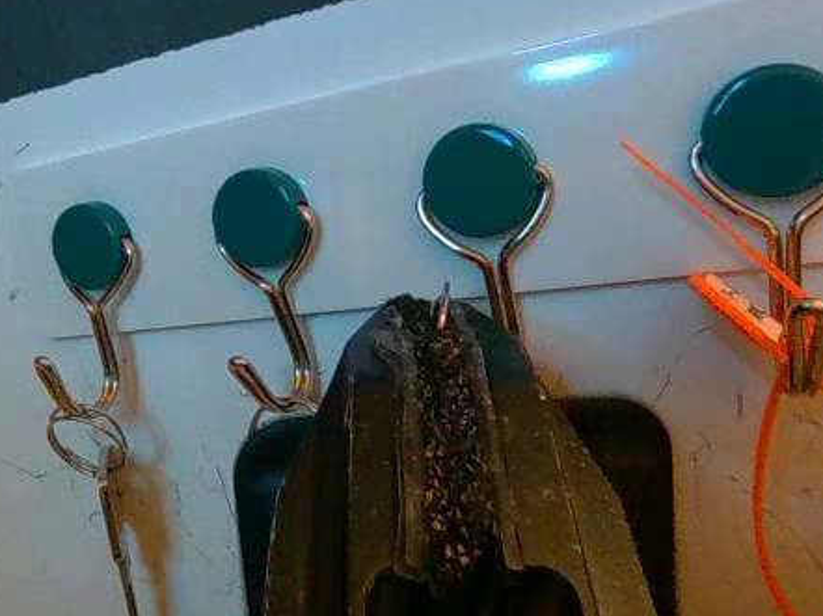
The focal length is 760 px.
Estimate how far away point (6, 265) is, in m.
0.180
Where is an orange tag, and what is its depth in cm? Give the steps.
Location: (764, 330)
Edge pixels: (696, 276), (784, 347)
Size in the image = √((784 − 696)² + (347 − 276)²) = 113 px
Real size ≈ 1.5 cm
Distance from the camera = focal length × real size ÷ size in the image = 760 × 1.5 ÷ 113 = 10.1 cm
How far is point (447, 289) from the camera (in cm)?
12.8
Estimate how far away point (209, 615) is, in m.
0.173
